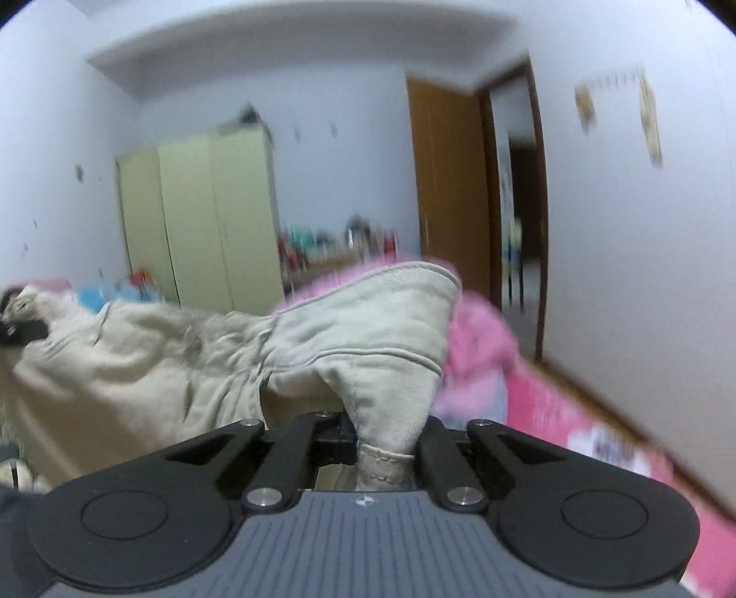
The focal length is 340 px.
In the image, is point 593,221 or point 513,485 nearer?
point 513,485

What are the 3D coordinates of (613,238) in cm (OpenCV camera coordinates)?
(126.1, -36.3, 139.4)

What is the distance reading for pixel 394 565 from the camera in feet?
0.13

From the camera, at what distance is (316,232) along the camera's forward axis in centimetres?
256.5

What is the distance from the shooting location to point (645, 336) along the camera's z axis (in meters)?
1.23

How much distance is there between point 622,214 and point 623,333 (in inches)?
23.88

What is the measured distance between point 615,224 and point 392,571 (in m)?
1.89

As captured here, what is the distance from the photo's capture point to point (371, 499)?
5.7 cm

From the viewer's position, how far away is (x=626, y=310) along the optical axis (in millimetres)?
1361

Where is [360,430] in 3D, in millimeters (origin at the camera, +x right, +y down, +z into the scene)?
(-2, 33, 90)

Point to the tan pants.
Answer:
(230,364)

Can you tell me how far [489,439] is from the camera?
7.5cm

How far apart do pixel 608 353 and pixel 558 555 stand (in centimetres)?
197.3

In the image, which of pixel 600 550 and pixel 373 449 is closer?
pixel 600 550

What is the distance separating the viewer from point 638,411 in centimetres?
127.5

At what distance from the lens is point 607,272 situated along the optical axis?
1477mm

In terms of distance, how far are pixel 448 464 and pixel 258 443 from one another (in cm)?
4.7

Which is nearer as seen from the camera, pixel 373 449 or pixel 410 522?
pixel 410 522
